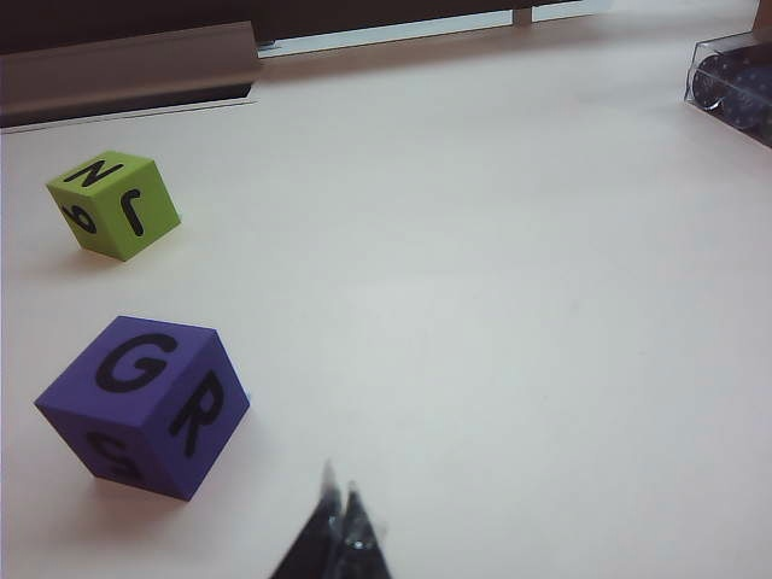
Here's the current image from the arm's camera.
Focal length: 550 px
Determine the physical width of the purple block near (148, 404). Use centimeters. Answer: 7.9
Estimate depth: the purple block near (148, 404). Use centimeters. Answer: 20.3
